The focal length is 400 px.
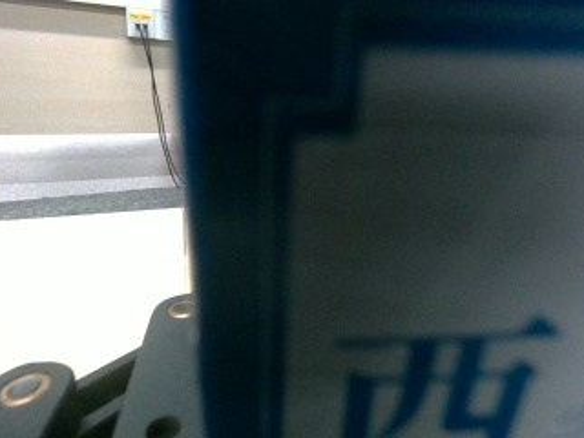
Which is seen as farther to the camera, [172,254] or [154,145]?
[154,145]

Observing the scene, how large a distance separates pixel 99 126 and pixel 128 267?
3.771ft

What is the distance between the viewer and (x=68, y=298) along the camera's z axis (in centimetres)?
32.4

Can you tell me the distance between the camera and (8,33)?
1073mm

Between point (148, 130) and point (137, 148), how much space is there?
0.08 meters

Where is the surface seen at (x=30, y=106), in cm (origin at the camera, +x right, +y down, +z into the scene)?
(-80.6, -34.6, 119.2)

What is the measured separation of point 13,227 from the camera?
1.245ft

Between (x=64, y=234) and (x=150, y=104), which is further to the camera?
(x=150, y=104)

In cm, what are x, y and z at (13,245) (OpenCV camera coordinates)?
(-25.8, 2.5, 35.9)

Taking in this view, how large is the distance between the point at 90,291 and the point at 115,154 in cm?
120.1

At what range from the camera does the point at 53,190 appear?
4.557 ft

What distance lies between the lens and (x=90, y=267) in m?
0.36

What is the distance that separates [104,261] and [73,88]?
3.625ft

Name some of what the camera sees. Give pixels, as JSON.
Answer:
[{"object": "cover", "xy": [444, 238]}]

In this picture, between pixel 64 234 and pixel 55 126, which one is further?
pixel 55 126

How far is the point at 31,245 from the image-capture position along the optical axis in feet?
1.19

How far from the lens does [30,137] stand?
1.25 m

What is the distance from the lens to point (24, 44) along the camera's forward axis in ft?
3.62
